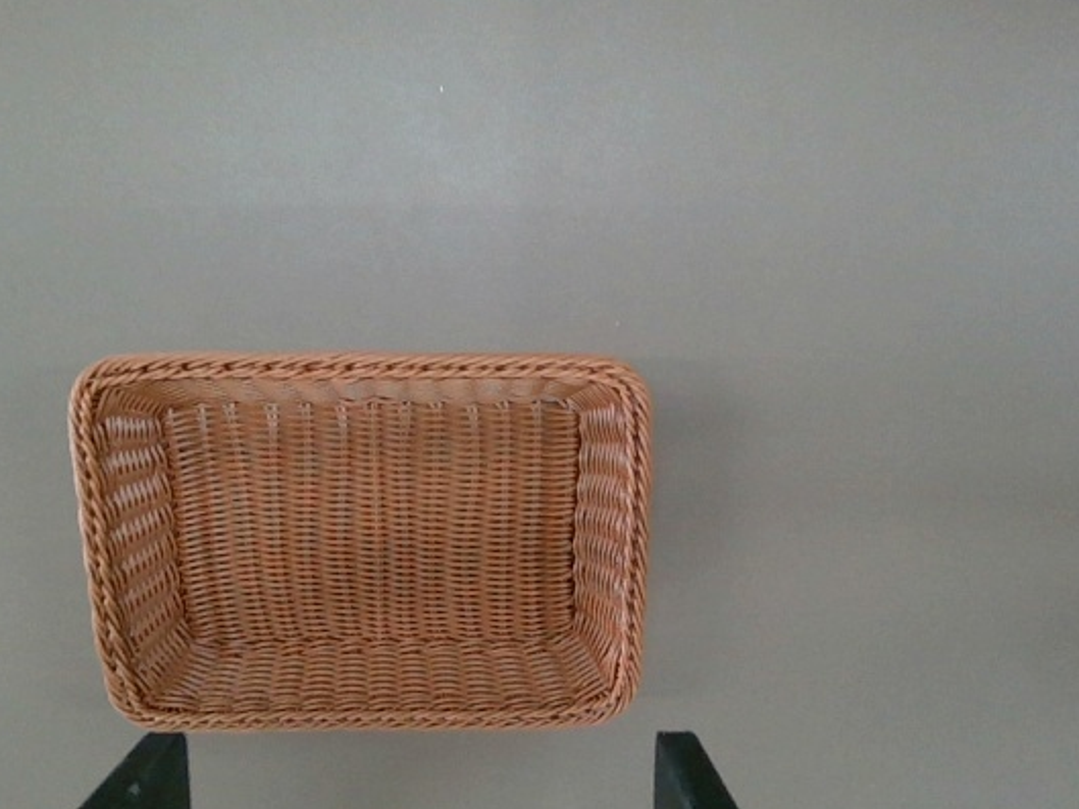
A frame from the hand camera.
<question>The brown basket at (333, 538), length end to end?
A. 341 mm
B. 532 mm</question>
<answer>A</answer>
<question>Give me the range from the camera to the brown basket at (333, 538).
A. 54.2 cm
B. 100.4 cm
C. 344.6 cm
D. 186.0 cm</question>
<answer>A</answer>
